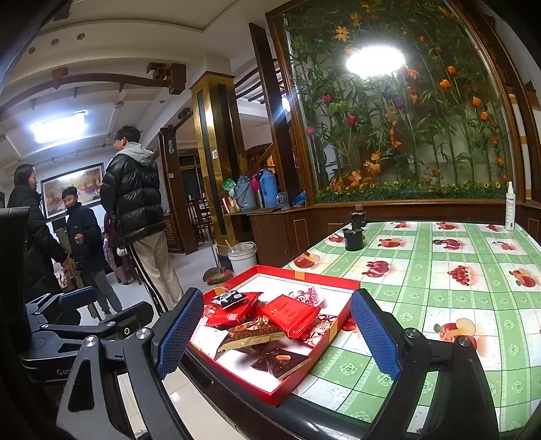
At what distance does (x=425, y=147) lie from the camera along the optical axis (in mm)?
1104

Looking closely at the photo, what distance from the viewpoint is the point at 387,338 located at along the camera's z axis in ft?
0.24

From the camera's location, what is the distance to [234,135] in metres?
2.33

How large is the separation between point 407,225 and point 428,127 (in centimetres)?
95.6

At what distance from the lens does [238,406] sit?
0.18m

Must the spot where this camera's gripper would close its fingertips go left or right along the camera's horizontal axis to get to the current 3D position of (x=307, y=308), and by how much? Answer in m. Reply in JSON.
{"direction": "right", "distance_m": 0.044}

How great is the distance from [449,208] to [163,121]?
4.32m

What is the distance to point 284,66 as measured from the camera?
144.9 cm

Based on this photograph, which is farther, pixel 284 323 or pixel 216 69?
pixel 216 69

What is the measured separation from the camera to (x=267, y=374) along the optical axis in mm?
215

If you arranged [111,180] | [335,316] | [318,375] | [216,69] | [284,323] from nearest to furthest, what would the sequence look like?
1. [318,375]
2. [284,323]
3. [335,316]
4. [111,180]
5. [216,69]

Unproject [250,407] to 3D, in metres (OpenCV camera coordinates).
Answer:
(-0.029, 0.203, 0.179)

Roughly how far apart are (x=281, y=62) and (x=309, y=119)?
658mm

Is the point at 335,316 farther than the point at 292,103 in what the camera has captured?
No

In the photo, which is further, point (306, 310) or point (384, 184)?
point (384, 184)

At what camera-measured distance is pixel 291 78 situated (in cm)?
150.8

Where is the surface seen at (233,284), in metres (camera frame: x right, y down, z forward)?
(-0.096, 0.115, 0.454)

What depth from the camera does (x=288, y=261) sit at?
1.88 metres

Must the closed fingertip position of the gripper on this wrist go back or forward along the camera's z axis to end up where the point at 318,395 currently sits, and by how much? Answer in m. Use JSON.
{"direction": "forward", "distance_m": 0.053}

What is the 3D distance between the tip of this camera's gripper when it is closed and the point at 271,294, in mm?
304

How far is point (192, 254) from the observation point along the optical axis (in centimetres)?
371.0

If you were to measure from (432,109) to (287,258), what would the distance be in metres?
1.75

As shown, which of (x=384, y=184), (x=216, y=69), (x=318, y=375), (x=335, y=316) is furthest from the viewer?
(x=216, y=69)

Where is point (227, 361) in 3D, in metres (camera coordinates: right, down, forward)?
(-0.067, 0.179, 0.245)

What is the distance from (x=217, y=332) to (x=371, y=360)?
0.722 feet

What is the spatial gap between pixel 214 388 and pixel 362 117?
171.3 centimetres

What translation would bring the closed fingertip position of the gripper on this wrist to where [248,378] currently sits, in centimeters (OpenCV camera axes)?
(-3.6, 14.6, 8.4)
